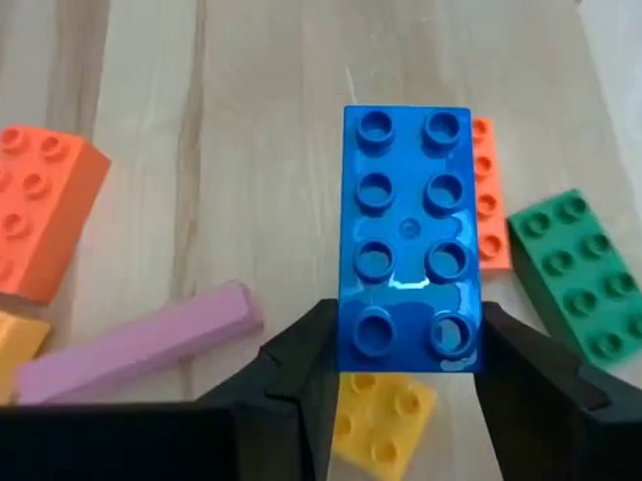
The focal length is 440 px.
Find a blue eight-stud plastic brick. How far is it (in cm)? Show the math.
Position in the image: (409, 235)
Edges: (409, 106), (409, 372)
Span in pixels = 372 − 106 = 266 px
Actual span ≈ 6.4 cm
Depth = focal length × actual span / span in pixels = 440 × 6.4 / 266 = 10.6 cm
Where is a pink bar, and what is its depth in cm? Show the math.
Position in the image: (141, 344)
Edges: (17, 396), (252, 303)
Span in pixels = √((252 − 17)² + (396 − 303)²) = 253 px
Actual span ≈ 7.8 cm
Depth = focal length × actual span / span in pixels = 440 × 7.8 / 253 = 13.6 cm
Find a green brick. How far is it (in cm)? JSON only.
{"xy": [587, 274], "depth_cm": 15.7}
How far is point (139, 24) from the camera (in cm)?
21.1
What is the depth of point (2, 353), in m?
0.143
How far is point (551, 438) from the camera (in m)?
0.066
